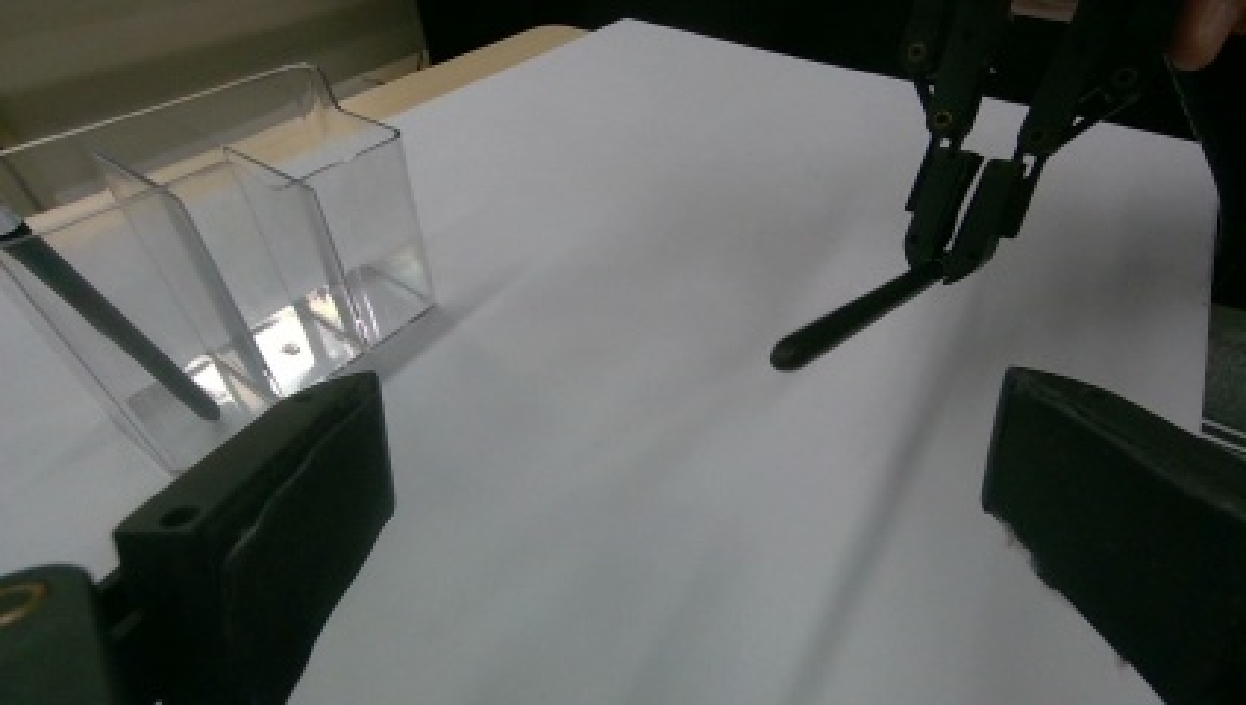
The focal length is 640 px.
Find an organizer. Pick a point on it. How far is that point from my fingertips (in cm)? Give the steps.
Where the fingertips would meet: at (678, 394), depth ~ 11.4 cm
Organizer: at (218, 265), depth ~ 20.7 cm
Forward = object depth - fingertip depth = 20.7 - 11.4 = 9.3 cm
Right of the fingertips ~ -14.2 cm
Down from the fingertips ~ -3.6 cm
Total distance = sqrt(forward**2 + right**2 + down**2) = sqrt(9.3**2 + (-14.2)**2 + (-3.6)**2) = 17.4 cm
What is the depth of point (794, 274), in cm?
32.8
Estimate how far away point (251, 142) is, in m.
0.253
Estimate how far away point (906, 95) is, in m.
0.499
